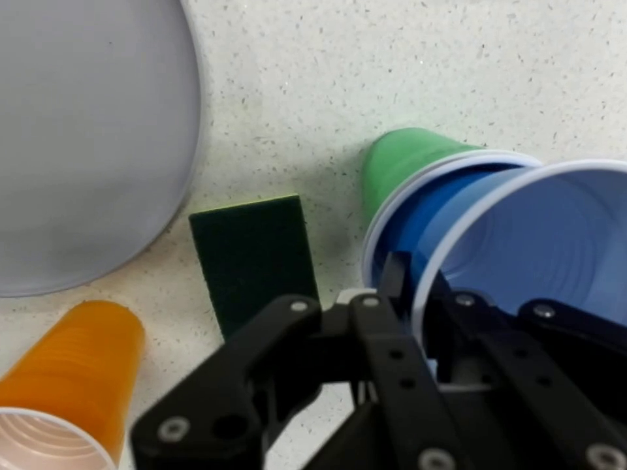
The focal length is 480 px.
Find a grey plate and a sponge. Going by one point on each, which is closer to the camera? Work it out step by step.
Grey plate: at (48, 85), depth: about 27.1 cm
Sponge: at (251, 235), depth: about 30.2 cm
Compare the depths: 27.1 < 30.2
Closer to the camera: grey plate
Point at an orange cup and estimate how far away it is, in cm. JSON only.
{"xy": [74, 428], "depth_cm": 22.5}
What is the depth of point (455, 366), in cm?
12.1
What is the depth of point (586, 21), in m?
0.278
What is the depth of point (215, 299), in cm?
31.6
